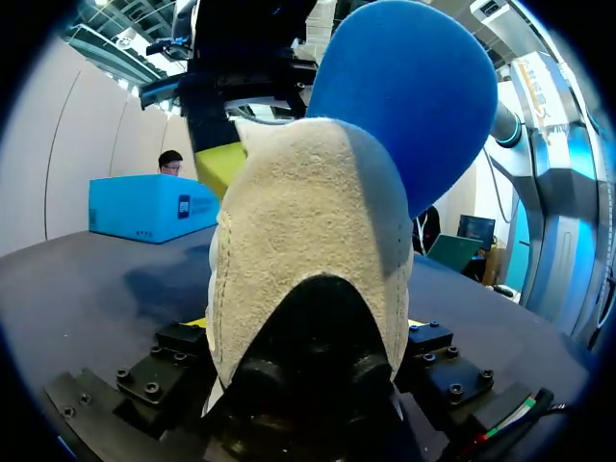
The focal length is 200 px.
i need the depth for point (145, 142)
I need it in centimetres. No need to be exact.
150 centimetres.
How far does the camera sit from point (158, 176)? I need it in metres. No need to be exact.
0.31 metres.
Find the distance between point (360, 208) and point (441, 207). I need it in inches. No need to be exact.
101 inches.
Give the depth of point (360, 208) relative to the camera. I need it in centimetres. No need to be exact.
6 centimetres.
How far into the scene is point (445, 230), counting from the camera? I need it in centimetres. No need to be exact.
211 centimetres.
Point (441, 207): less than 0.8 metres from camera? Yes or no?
No.
